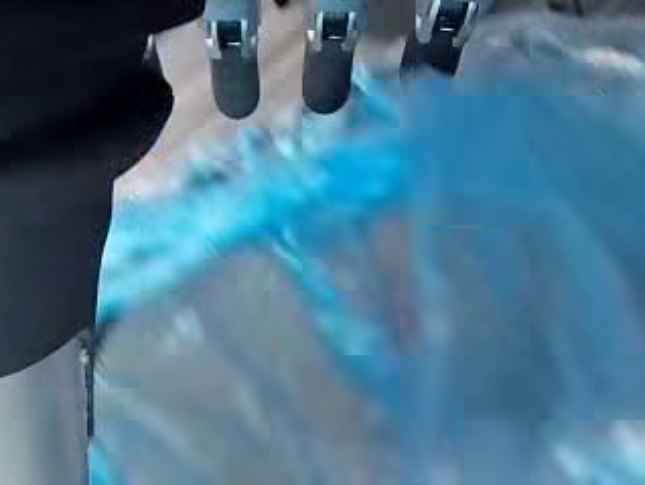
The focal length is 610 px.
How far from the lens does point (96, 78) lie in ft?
0.175

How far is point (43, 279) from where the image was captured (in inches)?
2.48

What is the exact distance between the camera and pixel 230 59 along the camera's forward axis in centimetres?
18.5

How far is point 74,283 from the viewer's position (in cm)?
6.7

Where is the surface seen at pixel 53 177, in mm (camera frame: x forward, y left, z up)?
(53, 24, 6)

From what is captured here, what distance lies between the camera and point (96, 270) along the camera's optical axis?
74 millimetres

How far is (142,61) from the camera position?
61 mm

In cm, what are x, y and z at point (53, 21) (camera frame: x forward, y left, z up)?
(4.7, 2.2, 1.8)

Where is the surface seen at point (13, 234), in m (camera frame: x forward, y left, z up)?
(0.056, 0.030, 0.001)

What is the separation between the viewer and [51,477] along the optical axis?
3.14 inches

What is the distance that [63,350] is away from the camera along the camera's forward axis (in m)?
0.072

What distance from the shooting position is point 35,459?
7.7cm
